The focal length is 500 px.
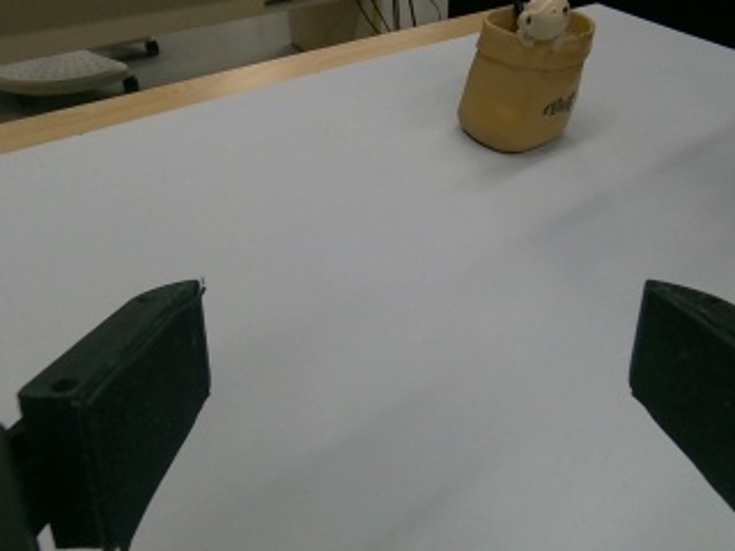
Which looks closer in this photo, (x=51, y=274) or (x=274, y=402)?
(x=274, y=402)

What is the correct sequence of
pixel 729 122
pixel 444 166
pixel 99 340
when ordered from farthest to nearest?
pixel 729 122 → pixel 444 166 → pixel 99 340

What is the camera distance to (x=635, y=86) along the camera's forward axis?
44.3cm

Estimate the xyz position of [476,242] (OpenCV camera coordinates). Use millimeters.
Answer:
(63, -19, 287)

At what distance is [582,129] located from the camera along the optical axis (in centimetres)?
38.3

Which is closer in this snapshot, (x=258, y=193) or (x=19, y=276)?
(x=19, y=276)

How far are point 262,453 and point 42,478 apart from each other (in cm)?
13.9

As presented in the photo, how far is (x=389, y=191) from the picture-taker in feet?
1.050

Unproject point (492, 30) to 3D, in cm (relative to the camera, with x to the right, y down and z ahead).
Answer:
(8.0, -15.7, 31.8)

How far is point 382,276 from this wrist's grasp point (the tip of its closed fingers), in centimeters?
15.2

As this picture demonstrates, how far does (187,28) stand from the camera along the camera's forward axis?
4.561 feet

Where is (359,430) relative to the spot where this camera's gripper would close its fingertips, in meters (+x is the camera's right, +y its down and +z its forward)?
(-0.013, 0.055, 0.089)

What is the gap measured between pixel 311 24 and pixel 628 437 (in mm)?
2010

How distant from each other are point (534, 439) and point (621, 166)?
0.232 meters

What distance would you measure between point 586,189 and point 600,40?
0.960ft

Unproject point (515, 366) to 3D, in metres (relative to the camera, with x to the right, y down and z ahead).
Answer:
(0.067, 0.041, 0.226)

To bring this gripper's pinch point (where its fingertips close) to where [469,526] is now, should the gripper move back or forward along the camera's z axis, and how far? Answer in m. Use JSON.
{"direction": "forward", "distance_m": 0.062}

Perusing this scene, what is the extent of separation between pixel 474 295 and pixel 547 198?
0.345 ft

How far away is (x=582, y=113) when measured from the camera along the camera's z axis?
1.324ft

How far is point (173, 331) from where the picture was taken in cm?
8.2

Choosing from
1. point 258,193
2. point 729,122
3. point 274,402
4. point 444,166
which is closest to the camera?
point 274,402

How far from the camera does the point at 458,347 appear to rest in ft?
0.763

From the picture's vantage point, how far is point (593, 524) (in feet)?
0.580

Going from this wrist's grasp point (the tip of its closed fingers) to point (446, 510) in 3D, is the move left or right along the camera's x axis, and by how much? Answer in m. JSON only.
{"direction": "right", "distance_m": 0.019}

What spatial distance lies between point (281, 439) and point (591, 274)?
18.3 cm

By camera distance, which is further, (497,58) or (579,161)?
(579,161)

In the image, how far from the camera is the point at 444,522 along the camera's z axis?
0.581ft
